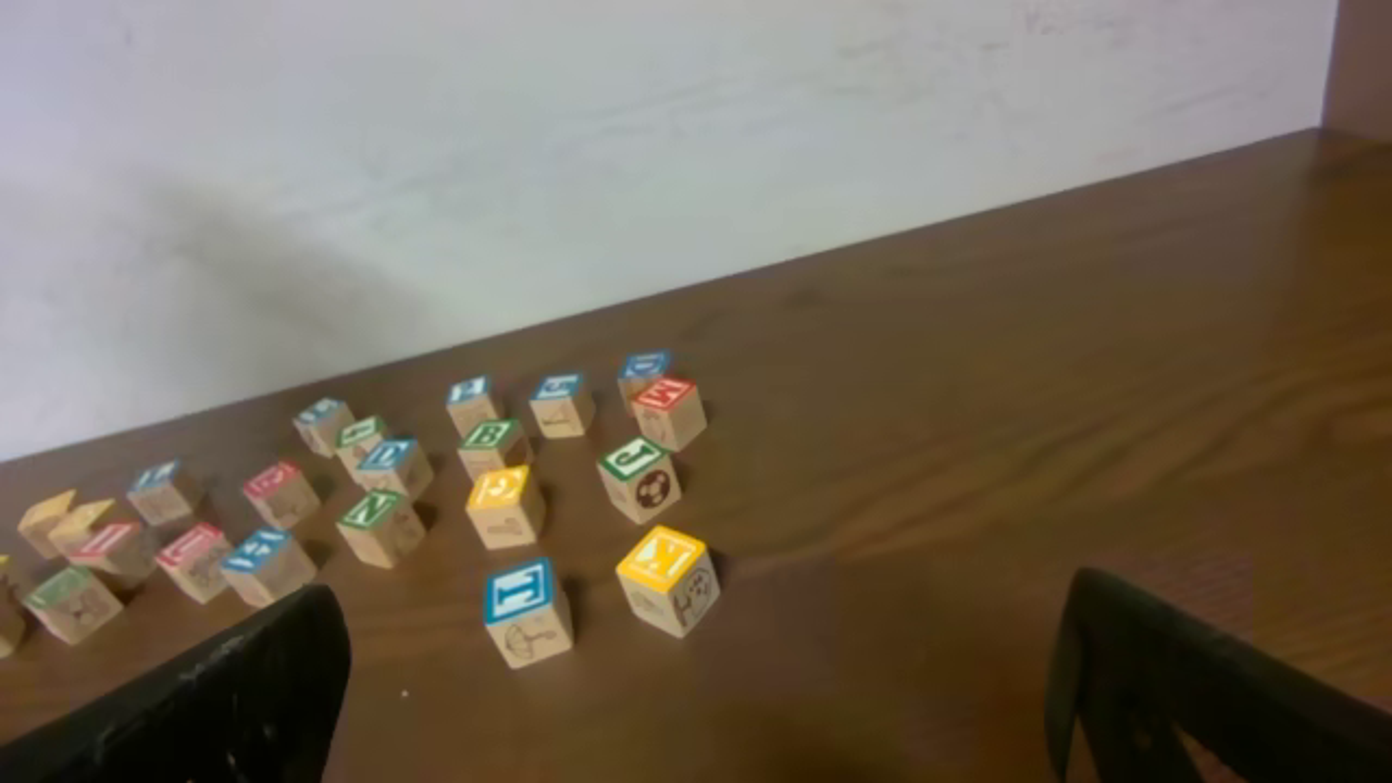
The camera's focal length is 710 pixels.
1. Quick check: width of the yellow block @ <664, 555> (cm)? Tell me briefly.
Approximately 2.8cm.
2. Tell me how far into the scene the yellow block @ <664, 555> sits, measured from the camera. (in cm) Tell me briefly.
Depth: 30.1cm.
